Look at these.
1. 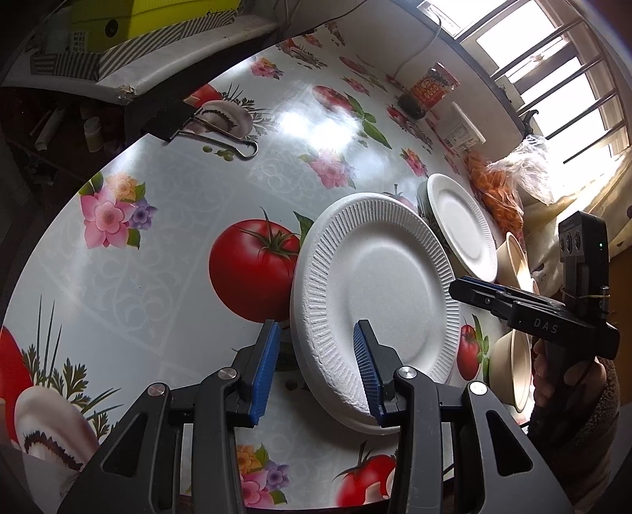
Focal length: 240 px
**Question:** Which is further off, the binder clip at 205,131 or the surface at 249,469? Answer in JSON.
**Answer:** {"result": "binder clip at 205,131"}

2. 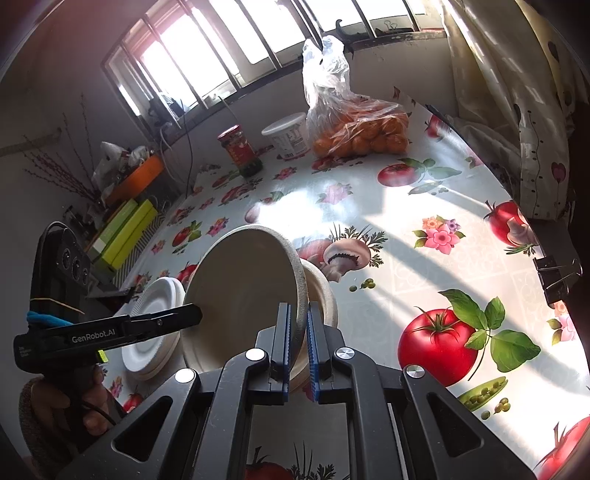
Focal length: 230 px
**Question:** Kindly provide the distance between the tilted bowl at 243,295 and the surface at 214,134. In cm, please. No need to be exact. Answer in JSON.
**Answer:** {"result_cm": 67}

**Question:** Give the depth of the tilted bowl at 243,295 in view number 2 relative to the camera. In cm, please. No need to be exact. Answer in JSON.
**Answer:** {"result_cm": 19}

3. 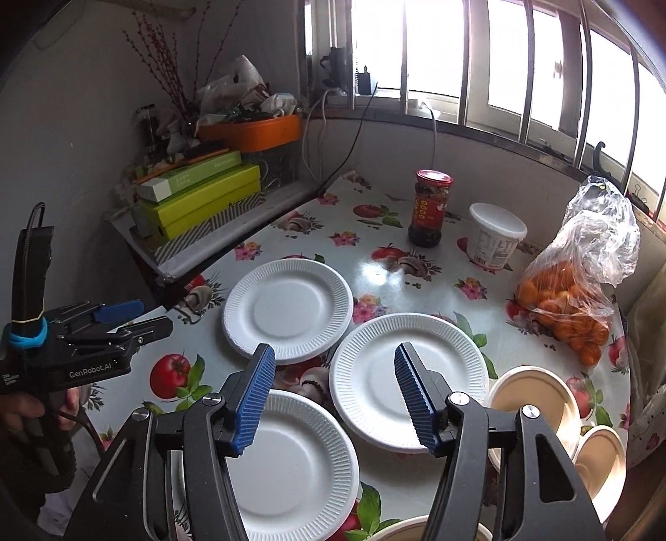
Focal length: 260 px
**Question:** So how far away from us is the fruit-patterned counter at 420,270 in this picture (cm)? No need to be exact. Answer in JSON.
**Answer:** {"result_cm": 41}

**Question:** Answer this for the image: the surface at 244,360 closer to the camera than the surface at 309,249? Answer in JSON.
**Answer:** {"result": true}

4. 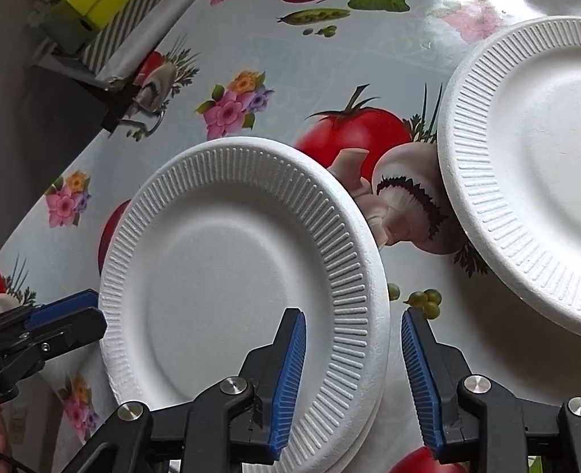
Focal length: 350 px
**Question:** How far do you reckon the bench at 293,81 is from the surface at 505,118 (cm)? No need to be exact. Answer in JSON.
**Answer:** {"result_cm": 13}

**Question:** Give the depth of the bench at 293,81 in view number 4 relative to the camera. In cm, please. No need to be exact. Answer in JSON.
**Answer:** {"result_cm": 20}

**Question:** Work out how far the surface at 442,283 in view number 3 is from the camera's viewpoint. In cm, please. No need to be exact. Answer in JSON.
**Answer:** {"result_cm": 38}

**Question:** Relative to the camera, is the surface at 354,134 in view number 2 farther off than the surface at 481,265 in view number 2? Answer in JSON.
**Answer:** {"result": true}

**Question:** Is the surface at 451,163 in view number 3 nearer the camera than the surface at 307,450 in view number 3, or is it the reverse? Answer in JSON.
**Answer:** {"result": "surface at 307,450 in view number 3"}

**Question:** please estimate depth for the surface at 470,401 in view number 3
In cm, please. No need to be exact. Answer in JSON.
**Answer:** {"result_cm": 7}

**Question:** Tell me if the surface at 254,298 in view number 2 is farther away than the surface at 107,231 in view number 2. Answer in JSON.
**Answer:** {"result": false}

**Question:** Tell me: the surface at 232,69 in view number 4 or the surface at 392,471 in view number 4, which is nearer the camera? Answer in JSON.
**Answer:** {"result": "surface at 392,471 in view number 4"}

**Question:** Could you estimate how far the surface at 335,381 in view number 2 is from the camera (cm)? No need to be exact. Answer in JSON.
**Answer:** {"result_cm": 7}

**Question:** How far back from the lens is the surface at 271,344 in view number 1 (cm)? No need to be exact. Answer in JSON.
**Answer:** {"result_cm": 10}

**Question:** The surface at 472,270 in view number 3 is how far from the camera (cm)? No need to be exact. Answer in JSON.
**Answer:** {"result_cm": 41}

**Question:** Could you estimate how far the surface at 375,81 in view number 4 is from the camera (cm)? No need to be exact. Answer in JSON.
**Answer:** {"result_cm": 18}

